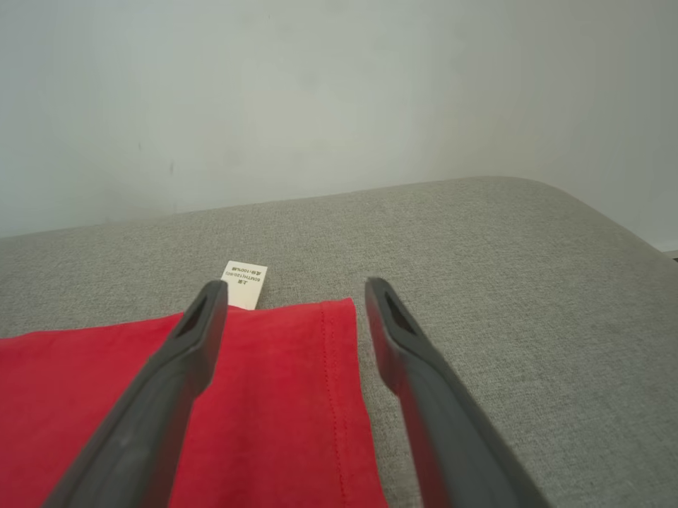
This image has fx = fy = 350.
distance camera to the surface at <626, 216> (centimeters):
64.1
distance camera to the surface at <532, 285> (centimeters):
23.3
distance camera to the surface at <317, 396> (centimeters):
15.6
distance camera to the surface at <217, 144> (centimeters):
43.8
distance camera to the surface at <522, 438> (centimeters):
15.3
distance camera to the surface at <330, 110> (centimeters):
44.1
